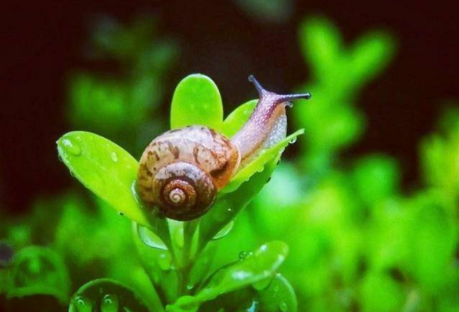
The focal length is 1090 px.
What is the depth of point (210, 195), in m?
0.13
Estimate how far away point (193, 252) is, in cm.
12.8
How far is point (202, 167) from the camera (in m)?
0.14
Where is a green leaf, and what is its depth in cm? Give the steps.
Pixel: (108, 175)
Edge pixels: (67, 133), (169, 243)
Apparent size = sqrt((169 - 67)**2 + (243 - 133)**2) = 150 px
Physical size ~ 1.7 cm
Distance from the camera = focal length * physical size / apparent size = 1090 * 1.7 / 150 = 12.4 cm
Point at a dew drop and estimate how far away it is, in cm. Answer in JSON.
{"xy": [151, 238], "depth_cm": 13.1}
